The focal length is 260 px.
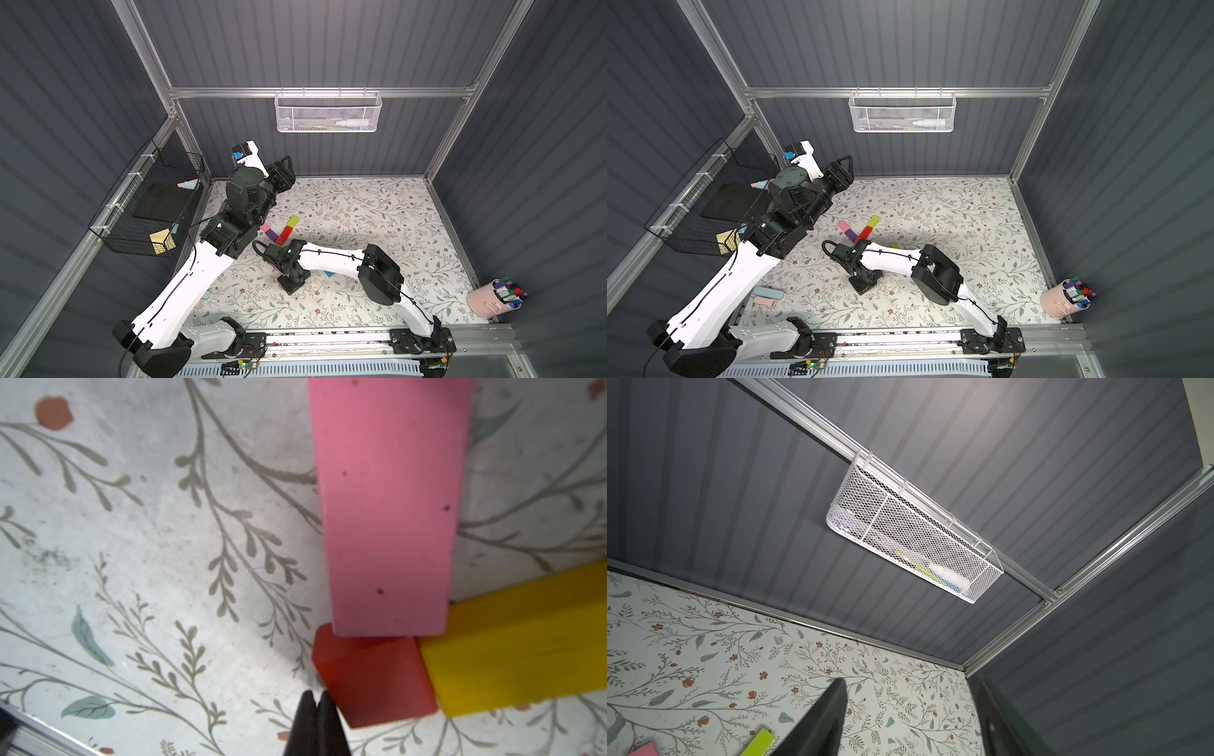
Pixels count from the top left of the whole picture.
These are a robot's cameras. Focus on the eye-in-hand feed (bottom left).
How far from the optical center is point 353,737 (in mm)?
112

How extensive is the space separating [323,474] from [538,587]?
0.064 meters

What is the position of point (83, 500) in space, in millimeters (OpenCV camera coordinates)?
(-65, -19, 82)

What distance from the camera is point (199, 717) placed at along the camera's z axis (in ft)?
0.401

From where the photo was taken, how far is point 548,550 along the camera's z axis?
6.5 centimetres

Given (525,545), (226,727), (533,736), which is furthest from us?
(226,727)

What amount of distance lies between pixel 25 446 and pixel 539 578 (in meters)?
0.148

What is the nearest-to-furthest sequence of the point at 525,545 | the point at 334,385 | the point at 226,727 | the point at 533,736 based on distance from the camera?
the point at 334,385
the point at 525,545
the point at 533,736
the point at 226,727

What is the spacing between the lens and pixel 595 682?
65mm

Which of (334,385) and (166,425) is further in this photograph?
(166,425)

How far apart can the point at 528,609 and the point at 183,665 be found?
116mm

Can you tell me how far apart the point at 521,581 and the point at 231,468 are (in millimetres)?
85

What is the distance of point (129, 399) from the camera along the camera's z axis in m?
0.066

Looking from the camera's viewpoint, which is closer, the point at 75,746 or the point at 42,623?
the point at 42,623

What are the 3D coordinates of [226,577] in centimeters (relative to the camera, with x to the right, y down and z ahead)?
(-2.5, 0.3, 8.6)

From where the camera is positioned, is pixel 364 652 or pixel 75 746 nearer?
pixel 364 652

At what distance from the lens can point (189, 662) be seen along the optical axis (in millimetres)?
107

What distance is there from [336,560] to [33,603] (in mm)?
119

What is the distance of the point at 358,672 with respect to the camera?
73 mm

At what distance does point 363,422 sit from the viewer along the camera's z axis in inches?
1.83

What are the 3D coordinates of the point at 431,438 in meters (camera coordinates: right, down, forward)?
(0.024, -0.022, 0.046)

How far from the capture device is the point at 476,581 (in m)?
0.072

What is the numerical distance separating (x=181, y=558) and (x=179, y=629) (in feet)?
0.093
